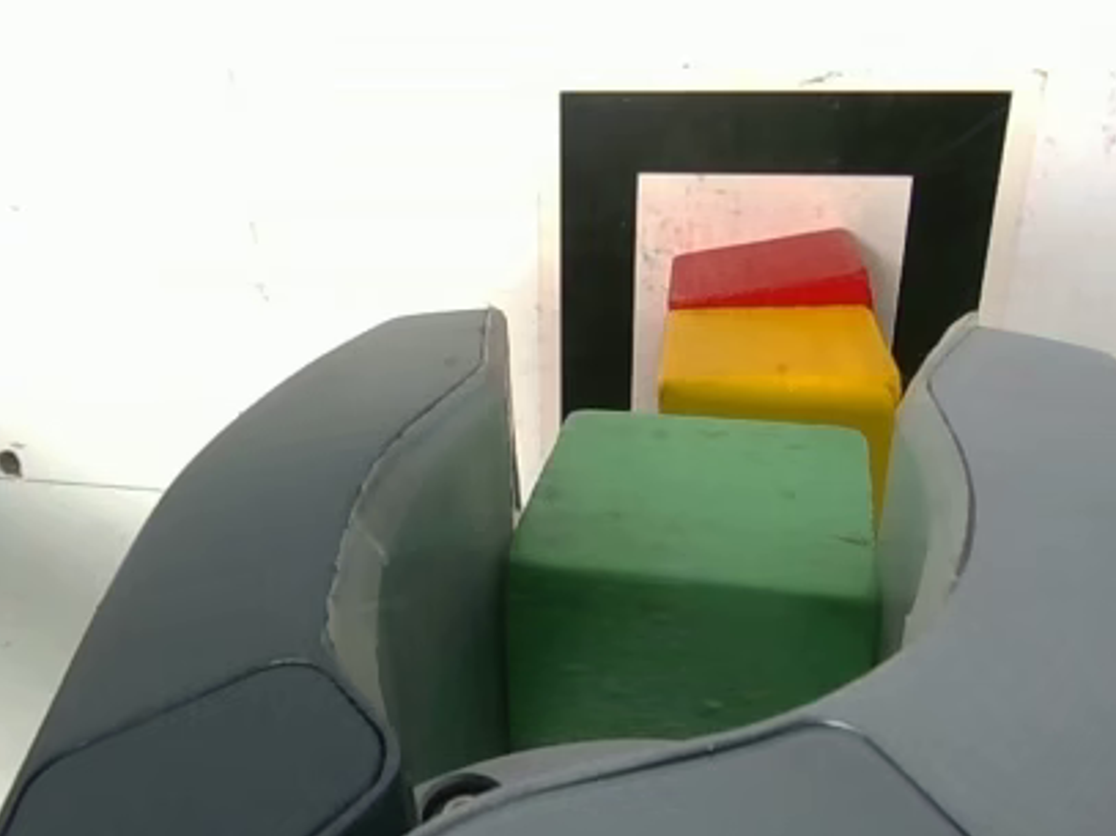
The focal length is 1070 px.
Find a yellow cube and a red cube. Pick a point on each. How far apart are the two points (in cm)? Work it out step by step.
Yellow cube: at (782, 374), depth ≈ 18.9 cm
Red cube: at (771, 267), depth ≈ 23.1 cm
Gap in the image plane ≈ 2.7 cm
Depth gap = 23.1 − 18.9 = 4.2 cm
Total distance = √(gap in the image plane² + depth gap²) = √(2.7² + 4.2²) = 5.0 cm
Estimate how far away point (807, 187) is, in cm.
24.4
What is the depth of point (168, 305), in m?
0.285
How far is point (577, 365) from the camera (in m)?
0.271
